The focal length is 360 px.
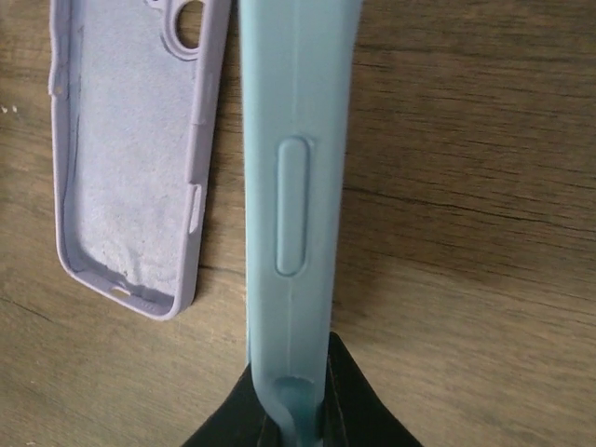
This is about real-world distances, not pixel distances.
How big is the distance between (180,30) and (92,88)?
4.9 centimetres

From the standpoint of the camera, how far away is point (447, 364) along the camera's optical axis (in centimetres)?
12.1

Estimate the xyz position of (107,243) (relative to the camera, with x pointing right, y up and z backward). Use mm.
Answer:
(-88, -9, -168)

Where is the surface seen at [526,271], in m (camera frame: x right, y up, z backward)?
(0.068, -0.014, -0.106)

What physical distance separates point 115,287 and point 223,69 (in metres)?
0.111

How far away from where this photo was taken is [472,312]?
0.114 m

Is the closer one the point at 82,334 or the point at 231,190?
the point at 231,190

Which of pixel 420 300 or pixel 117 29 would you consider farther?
pixel 117 29

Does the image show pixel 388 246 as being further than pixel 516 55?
Yes

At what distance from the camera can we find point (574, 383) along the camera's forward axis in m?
0.107

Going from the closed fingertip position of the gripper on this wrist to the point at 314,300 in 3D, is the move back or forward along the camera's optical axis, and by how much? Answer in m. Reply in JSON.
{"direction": "back", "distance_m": 0.043}

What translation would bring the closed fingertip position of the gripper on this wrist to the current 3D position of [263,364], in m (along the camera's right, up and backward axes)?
(-0.007, 0.013, 0.041)

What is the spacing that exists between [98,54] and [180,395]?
0.159 meters

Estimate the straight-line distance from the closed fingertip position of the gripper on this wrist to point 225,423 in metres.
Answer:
0.044

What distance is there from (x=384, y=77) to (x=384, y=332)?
0.085 meters

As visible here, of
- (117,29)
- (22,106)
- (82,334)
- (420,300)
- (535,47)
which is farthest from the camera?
(82,334)

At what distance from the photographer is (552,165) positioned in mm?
98

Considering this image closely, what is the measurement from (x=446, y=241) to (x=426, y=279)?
0.57 inches

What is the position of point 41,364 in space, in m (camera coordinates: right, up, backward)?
(-0.158, -0.088, -0.223)

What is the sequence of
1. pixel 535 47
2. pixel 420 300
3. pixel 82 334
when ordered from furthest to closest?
pixel 82 334 → pixel 420 300 → pixel 535 47

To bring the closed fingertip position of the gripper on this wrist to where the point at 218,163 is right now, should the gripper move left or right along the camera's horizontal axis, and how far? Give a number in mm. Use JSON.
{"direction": "left", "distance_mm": 32}

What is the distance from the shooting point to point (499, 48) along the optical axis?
97 millimetres

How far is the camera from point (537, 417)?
11.3 centimetres

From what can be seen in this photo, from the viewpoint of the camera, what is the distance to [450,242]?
112mm

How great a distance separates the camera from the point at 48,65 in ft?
0.542

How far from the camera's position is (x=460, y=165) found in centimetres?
10.7

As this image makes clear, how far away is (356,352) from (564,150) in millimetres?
92
